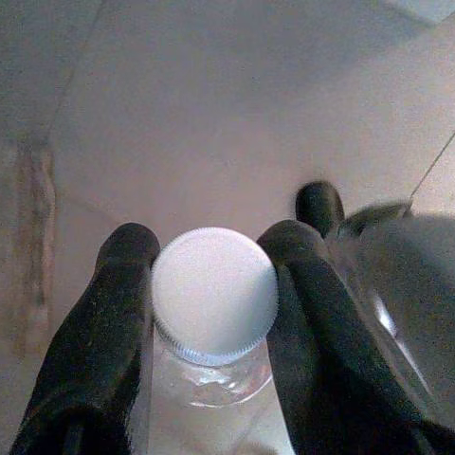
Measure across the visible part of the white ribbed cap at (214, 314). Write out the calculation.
Real size ≈ 2.9 cm
Edges: (214, 227), (214, 365)
Size in the image = 365 - 227 = 138 px
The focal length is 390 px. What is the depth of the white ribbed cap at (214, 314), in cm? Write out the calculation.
Depth = focal length * real size / size in the image = 390 * 2.9 / 138 = 8.2 cm
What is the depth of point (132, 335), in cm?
6.1
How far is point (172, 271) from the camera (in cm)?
8.2
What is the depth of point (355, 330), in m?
0.061
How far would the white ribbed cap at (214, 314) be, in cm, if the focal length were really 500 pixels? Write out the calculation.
Depth = focal length * real size / size in the image = 500 * 2.9 / 138 = 10.5 cm
